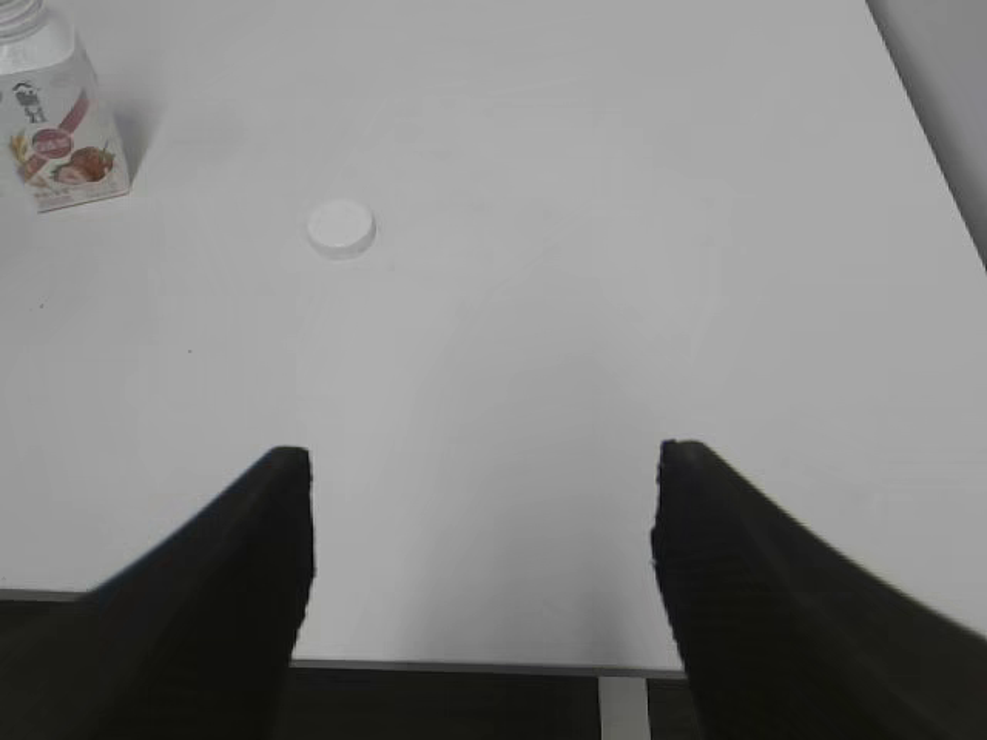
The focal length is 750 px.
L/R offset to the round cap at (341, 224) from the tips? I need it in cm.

Left by 8.2 centimeters.

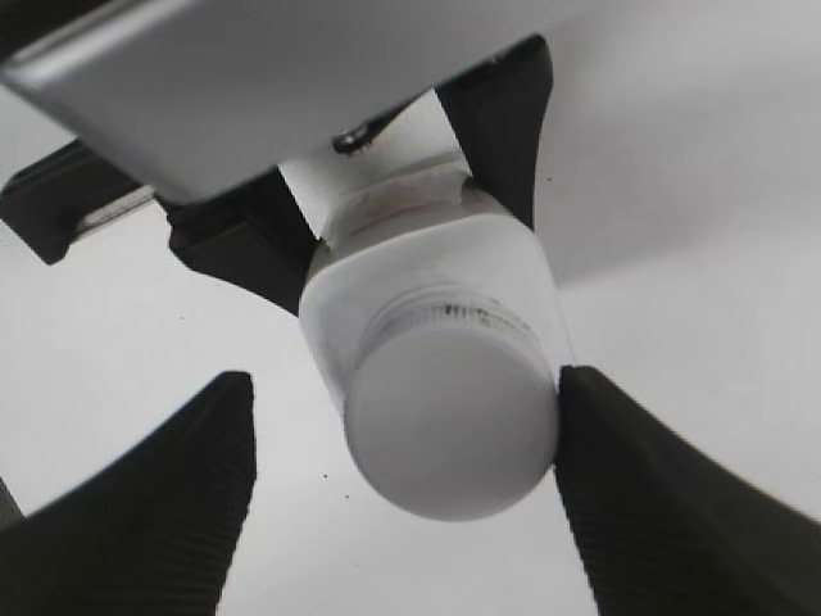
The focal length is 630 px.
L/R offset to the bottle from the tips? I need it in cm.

Right by 0.4 centimeters.

